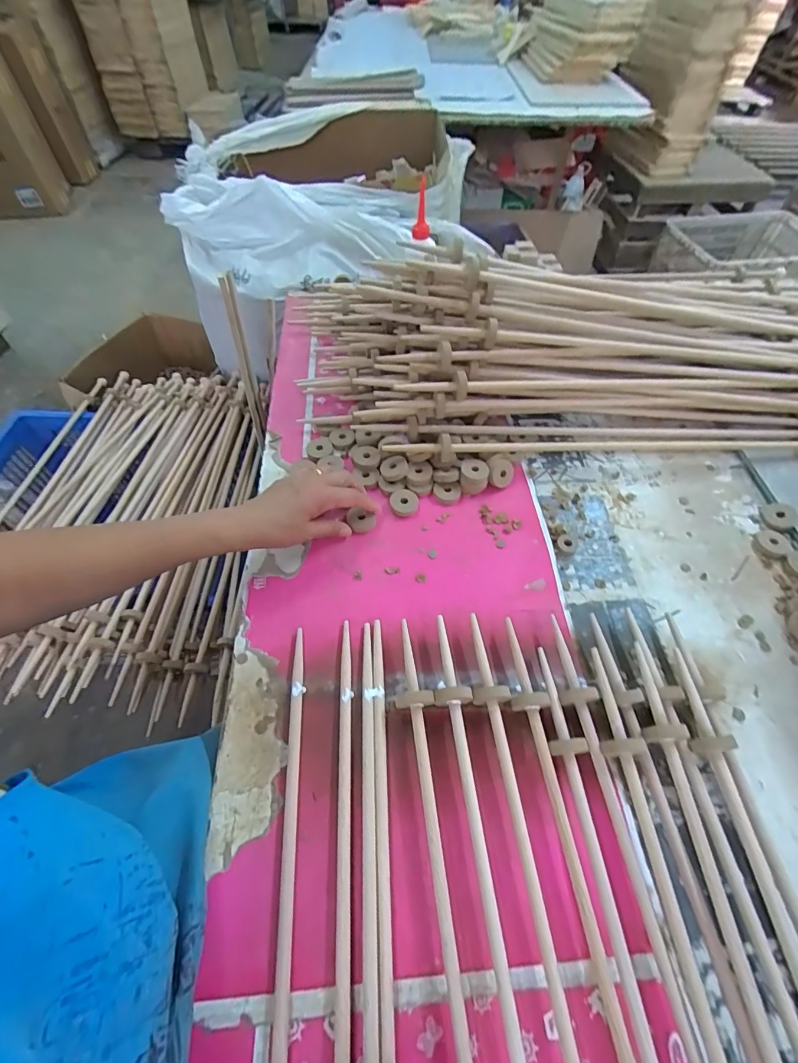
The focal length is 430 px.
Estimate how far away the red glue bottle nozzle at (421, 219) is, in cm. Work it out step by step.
Edges: (422, 174), (422, 241)
Physical size ≈ 10.8 cm
Size in pixels = 241 - 174 = 67 px
Depth = focal length * physical size / size in pixels = 430 * 10.8 / 67 = 69.3 cm
